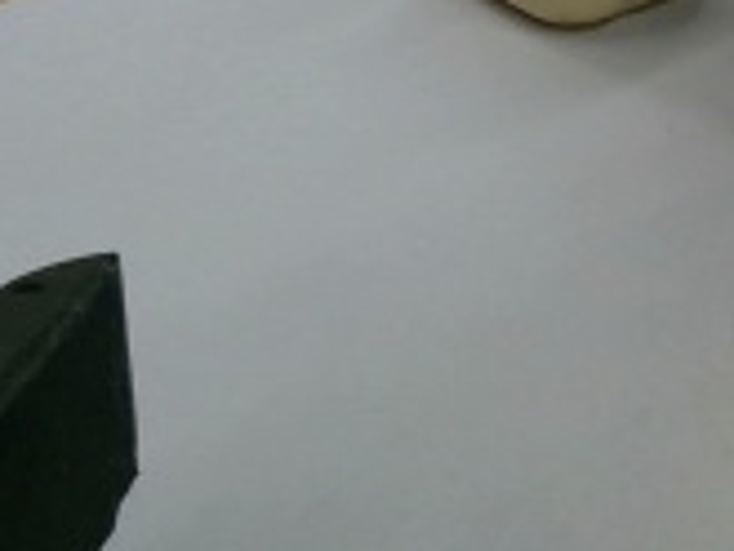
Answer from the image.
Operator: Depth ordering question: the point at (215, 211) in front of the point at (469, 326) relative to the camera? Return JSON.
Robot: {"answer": false}
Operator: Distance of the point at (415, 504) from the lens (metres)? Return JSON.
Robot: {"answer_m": 0.201}
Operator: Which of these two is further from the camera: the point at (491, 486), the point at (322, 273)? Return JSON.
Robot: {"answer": "point at (322, 273)"}
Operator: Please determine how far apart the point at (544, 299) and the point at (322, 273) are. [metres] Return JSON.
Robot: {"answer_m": 0.059}
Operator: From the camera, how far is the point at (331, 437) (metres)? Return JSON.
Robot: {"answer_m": 0.215}
